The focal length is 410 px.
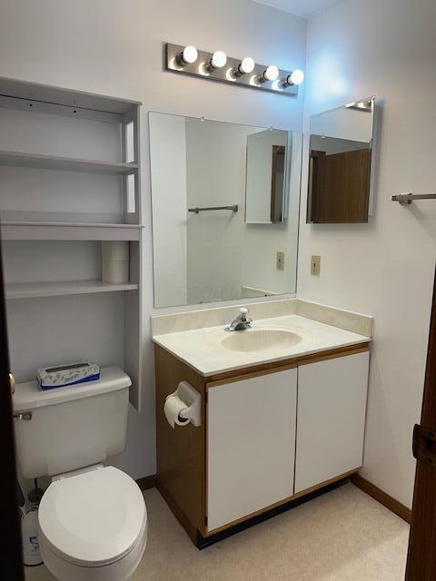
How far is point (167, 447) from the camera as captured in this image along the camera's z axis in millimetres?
2006

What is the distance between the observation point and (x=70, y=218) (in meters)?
1.80

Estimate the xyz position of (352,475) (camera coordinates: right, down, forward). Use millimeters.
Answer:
(736, 1008, 2219)

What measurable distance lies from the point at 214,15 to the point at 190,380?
1736 millimetres

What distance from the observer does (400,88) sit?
1810 mm

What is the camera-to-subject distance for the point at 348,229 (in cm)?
212

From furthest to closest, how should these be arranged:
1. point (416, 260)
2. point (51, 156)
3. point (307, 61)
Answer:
point (307, 61) > point (416, 260) > point (51, 156)

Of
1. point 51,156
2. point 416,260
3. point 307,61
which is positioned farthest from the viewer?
point 307,61

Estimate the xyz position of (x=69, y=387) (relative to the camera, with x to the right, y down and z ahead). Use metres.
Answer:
(-0.62, 0.40, 1.69)

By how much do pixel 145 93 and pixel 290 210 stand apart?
3.37ft

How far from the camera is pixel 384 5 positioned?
1833mm

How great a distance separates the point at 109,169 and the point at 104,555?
4.75ft

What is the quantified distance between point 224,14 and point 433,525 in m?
2.21

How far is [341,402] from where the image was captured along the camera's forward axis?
2010 mm

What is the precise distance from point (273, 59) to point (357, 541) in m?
2.43

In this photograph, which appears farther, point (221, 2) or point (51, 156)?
point (221, 2)

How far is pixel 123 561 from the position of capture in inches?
49.9

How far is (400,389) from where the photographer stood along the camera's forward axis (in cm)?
193

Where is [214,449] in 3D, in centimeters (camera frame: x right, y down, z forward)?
(-1, 65, 165)

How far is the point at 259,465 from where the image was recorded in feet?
5.87

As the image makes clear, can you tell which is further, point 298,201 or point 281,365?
point 298,201

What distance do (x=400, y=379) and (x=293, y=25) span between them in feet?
6.36
